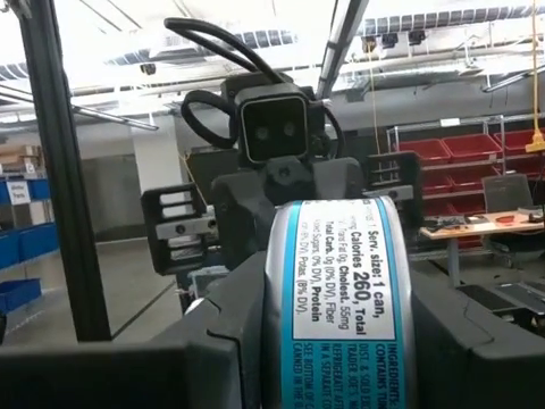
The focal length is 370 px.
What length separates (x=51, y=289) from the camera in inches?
177.19

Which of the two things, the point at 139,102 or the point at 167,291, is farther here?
the point at 139,102

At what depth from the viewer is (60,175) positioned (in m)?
0.518

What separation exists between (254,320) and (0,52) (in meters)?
5.051

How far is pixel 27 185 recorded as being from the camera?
376.5cm

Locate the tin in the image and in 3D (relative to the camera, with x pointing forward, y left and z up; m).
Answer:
[340,297], at (0.079, -0.015, -0.020)

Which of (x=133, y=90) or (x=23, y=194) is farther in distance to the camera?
(x=133, y=90)

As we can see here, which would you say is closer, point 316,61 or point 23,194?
point 23,194

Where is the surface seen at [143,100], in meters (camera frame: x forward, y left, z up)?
(5.003, 1.712, 1.389)

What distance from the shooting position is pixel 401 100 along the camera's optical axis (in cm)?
491.1

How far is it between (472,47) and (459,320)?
213.86 inches

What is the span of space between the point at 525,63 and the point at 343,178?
5892 mm

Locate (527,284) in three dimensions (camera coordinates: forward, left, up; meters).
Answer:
(2.277, -1.663, -0.522)

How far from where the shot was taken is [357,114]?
4968 mm

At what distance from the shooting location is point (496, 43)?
4.464 meters

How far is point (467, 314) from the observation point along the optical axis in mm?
68

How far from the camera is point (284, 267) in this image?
8.6cm

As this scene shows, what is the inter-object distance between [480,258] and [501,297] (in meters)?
2.073
